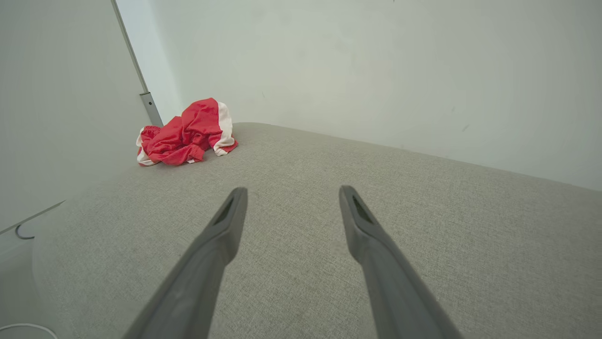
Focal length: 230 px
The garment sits 432 mm from the camera.
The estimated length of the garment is 180 mm.
